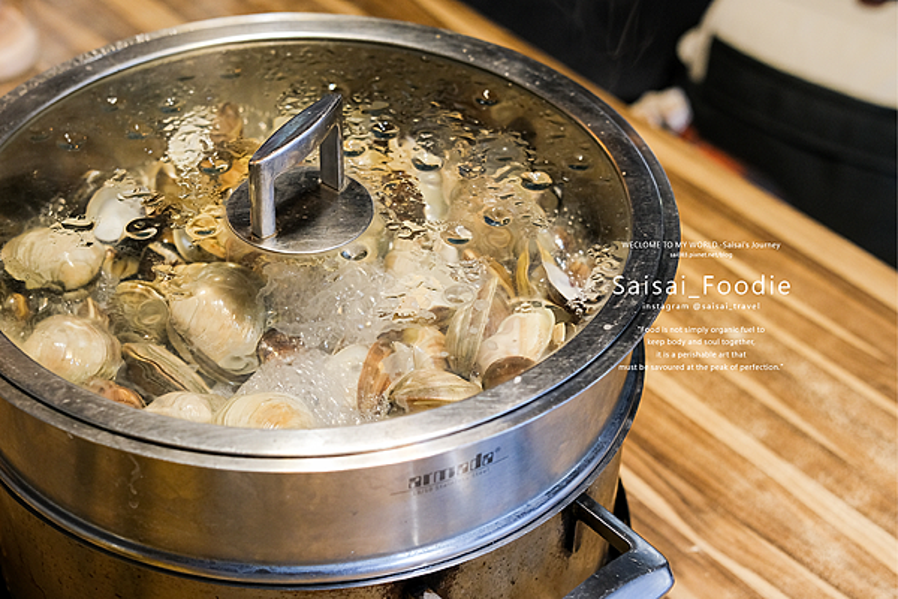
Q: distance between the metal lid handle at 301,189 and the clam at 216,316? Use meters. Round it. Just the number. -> 0.08
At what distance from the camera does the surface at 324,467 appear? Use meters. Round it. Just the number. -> 0.50
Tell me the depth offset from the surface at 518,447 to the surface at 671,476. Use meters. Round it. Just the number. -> 0.22
